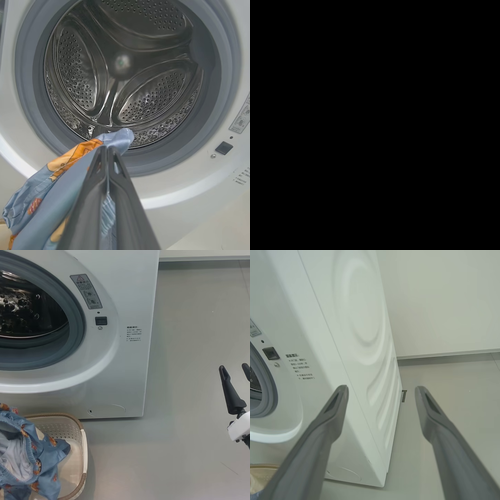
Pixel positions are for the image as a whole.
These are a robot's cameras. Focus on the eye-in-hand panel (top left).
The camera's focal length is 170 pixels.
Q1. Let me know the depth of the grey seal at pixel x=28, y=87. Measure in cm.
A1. 22.2cm from the camera.

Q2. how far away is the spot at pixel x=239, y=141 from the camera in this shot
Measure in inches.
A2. About 11.3in.

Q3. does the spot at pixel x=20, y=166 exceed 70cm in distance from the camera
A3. No.

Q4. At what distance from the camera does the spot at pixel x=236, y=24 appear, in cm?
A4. I'd estimate 20.0cm.

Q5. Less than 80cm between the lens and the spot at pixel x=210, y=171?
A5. Yes.

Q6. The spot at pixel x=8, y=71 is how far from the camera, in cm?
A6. The depth is 20.9cm.

